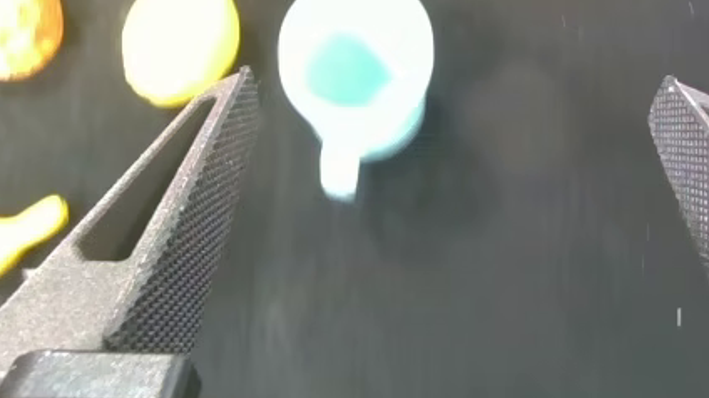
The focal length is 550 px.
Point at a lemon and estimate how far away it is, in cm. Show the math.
Location: (179, 37)
Opposite edges: (121, 40), (239, 40)
Span in pixels = 239 - 121 = 118 px
True span ~ 7.0 cm
Distance from the camera = focal length * true span / span in pixels = 550 * 7.0 / 118 = 32.6 cm
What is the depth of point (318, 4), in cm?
28.4
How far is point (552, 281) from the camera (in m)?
0.336
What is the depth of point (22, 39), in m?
0.348
